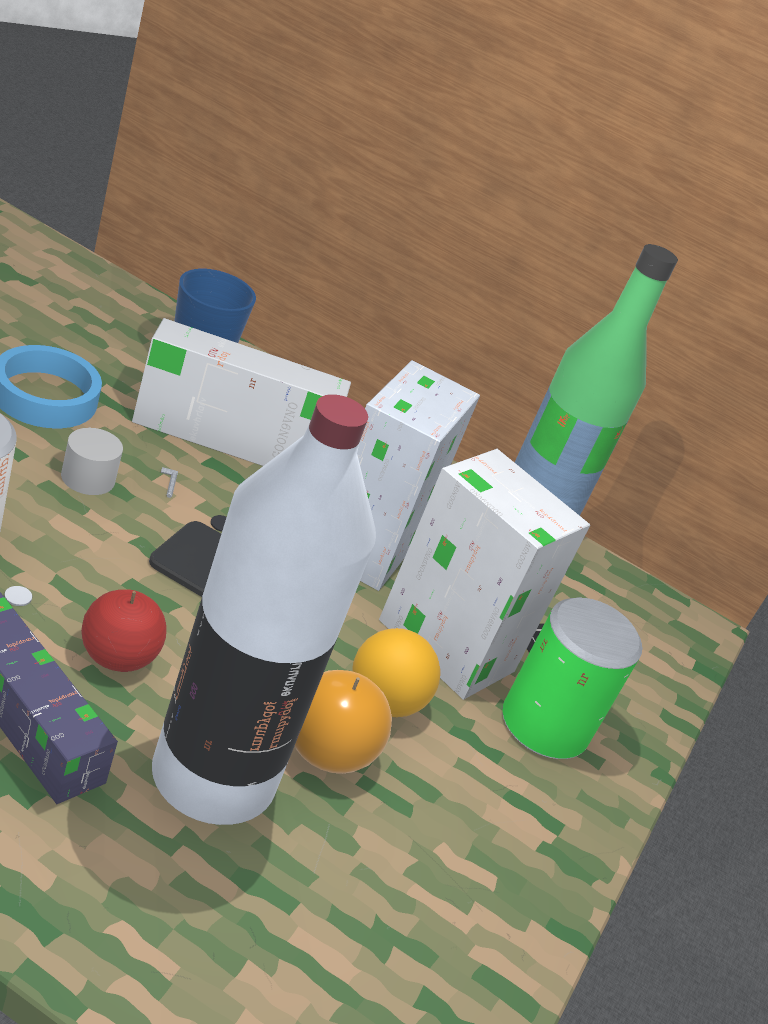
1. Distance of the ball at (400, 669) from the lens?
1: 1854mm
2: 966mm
2
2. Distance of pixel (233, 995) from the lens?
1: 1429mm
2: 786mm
2
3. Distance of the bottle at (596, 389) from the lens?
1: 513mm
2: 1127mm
2
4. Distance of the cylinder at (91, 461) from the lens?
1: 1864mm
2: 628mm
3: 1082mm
3
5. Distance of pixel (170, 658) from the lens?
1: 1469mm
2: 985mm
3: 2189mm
2
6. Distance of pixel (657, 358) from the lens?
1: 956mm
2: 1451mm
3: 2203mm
2
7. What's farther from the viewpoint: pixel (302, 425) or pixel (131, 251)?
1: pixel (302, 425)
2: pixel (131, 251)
2
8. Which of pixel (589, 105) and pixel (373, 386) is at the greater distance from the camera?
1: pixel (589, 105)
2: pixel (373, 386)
2
